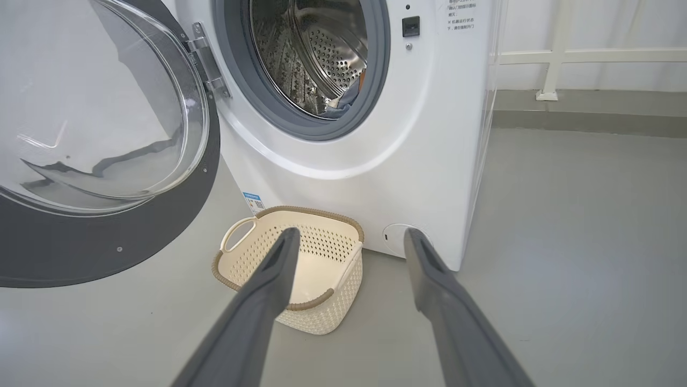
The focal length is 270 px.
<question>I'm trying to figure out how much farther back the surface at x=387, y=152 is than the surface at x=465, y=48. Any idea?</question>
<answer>0.140 m</answer>
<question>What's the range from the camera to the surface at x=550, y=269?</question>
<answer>0.485 m</answer>
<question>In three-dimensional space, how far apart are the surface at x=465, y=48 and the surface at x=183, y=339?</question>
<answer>0.705 m</answer>
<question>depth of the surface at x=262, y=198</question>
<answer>0.682 m</answer>
